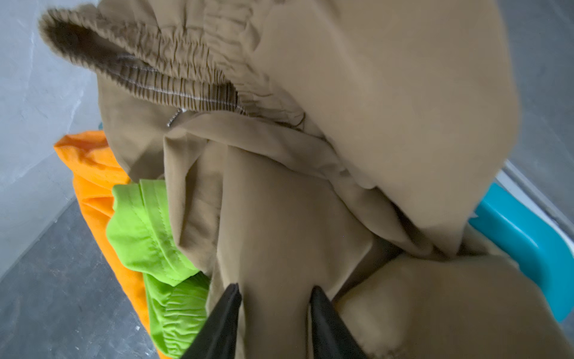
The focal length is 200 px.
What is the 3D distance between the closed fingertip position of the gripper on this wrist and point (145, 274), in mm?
136

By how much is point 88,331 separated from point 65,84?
0.388 meters

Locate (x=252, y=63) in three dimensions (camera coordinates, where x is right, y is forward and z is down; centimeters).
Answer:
(-1.3, 10.8, -5.8)

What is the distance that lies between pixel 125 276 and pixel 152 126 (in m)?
0.136

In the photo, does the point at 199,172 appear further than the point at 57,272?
No

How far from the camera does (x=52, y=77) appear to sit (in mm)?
232

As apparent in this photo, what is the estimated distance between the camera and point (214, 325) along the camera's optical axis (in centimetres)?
6.7

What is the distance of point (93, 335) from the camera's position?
0.352 meters

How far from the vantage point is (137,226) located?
0.499ft

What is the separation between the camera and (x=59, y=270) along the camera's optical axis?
393 mm

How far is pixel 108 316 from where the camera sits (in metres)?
0.345

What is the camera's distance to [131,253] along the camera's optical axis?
154 millimetres

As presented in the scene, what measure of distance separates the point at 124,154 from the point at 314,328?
0.193m

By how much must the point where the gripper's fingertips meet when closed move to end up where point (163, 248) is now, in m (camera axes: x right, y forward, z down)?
(-0.082, 0.055, -0.003)

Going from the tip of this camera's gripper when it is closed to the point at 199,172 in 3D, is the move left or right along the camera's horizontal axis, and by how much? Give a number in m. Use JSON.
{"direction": "left", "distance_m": 0.051}

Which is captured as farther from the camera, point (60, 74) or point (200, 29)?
point (60, 74)

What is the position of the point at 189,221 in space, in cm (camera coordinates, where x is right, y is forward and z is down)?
(-6.1, 14.0, 2.8)

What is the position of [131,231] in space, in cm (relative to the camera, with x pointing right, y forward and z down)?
(-11.0, 15.3, 3.7)

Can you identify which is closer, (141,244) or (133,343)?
(141,244)

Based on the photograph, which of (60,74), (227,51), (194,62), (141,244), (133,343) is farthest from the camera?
(133,343)

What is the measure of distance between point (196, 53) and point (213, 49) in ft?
0.073

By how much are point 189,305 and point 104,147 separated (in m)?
0.154

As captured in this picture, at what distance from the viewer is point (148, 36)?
12.1 centimetres

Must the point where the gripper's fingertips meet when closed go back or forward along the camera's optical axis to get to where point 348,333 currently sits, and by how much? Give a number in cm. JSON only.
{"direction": "back", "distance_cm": 3.0}

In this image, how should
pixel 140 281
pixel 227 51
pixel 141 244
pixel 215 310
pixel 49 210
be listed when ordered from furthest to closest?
pixel 49 210 → pixel 140 281 → pixel 141 244 → pixel 227 51 → pixel 215 310

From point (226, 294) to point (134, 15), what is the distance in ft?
0.497

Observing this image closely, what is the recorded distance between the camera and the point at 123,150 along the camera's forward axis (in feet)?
0.577
